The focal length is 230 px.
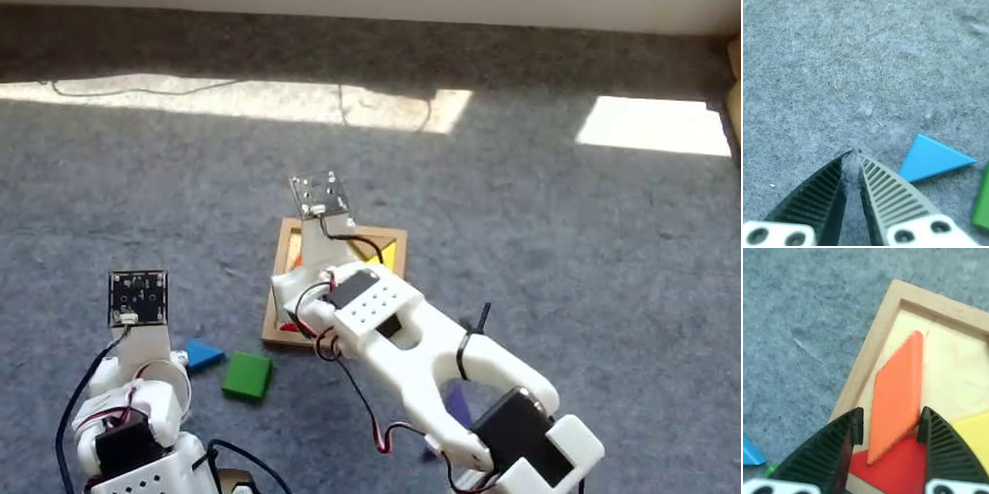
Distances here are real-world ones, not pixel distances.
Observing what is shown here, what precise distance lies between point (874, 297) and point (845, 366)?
0.047 meters

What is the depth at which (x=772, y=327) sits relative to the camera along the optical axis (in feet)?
0.536

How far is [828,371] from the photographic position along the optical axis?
0.490 ft

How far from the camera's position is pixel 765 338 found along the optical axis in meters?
0.164

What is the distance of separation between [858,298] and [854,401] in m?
0.065

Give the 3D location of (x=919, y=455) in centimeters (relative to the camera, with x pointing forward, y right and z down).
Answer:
(12.2, 2.9, 4.5)

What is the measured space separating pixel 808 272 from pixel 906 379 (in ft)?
0.327

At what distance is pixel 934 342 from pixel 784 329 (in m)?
0.099

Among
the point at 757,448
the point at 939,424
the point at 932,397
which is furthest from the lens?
the point at 757,448

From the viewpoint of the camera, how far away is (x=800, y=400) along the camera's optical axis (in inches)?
6.05

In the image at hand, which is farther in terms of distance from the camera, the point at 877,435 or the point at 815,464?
the point at 877,435

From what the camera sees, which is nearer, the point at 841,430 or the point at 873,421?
the point at 841,430

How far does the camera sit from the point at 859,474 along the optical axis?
131mm

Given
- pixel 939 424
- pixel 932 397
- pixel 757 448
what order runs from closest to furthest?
pixel 939 424, pixel 932 397, pixel 757 448

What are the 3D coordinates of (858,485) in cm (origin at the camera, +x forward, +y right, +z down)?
(13.2, -0.4, 6.5)

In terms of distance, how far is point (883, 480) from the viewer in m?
0.127

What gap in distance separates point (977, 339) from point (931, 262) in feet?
0.176

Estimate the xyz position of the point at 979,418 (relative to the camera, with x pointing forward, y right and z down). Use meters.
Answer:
(0.114, 0.057, 0.024)

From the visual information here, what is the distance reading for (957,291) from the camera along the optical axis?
131 mm

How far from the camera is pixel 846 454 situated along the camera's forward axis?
10.2 cm

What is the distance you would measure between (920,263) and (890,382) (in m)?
0.074

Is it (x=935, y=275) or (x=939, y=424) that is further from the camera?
(x=935, y=275)

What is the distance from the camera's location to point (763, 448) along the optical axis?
0.519ft
